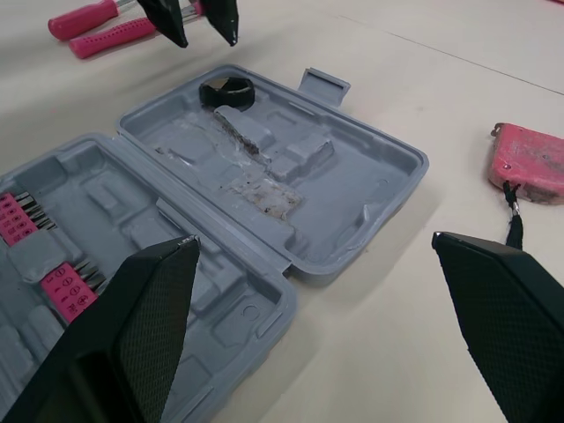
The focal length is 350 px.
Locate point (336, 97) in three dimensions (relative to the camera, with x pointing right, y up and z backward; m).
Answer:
(0.039, 0.085, -0.258)

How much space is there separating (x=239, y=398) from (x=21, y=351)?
10.1cm

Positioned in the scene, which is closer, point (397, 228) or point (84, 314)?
point (84, 314)

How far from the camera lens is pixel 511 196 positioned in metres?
0.223

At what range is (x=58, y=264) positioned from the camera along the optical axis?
18.0 centimetres

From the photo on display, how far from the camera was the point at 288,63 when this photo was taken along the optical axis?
1.142 ft

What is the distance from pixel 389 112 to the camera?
293 mm

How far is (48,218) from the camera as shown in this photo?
0.686 ft

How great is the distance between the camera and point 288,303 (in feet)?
0.531

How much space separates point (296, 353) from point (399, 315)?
0.185 feet

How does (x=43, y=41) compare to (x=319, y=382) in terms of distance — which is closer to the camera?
(x=319, y=382)

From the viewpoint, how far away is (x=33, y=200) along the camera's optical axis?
0.710 ft

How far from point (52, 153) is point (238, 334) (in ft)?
0.586

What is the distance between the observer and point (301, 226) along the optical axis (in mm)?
207

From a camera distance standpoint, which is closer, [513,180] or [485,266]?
[485,266]

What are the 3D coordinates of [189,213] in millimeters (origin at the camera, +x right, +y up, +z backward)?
(-55, -1, -202)

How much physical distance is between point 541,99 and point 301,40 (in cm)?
23.9

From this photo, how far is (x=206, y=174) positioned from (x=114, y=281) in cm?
17.3

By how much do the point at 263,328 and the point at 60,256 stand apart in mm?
117

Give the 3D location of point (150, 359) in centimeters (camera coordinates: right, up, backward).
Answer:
(-2.6, -2.9, -6.7)

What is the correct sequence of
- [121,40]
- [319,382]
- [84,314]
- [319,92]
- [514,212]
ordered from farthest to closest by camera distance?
[121,40] > [319,92] > [514,212] > [319,382] > [84,314]

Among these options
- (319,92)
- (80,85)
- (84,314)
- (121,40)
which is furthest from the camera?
(121,40)

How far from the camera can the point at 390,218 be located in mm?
219
